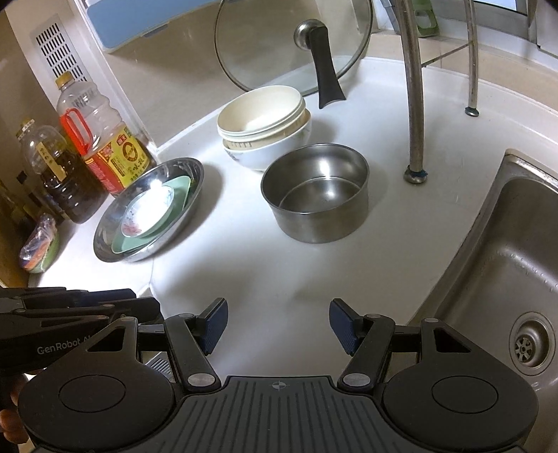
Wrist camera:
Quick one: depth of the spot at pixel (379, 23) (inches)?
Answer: 17.2
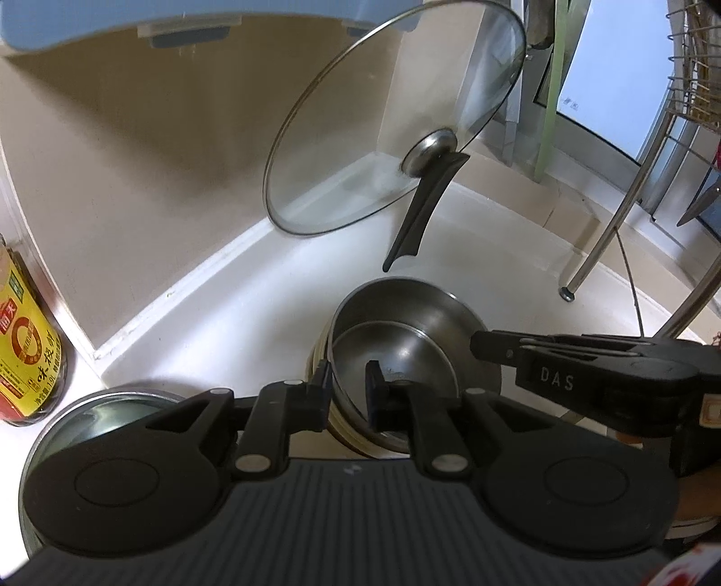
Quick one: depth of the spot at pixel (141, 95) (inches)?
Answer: 5.5
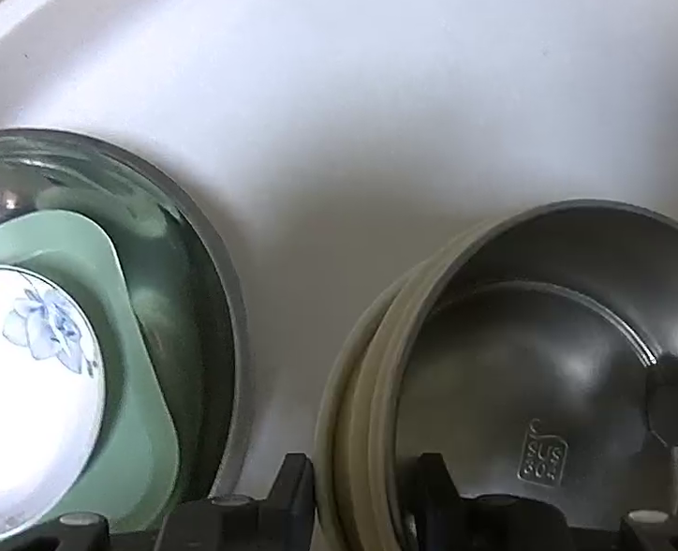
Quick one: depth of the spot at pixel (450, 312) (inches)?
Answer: 6.8
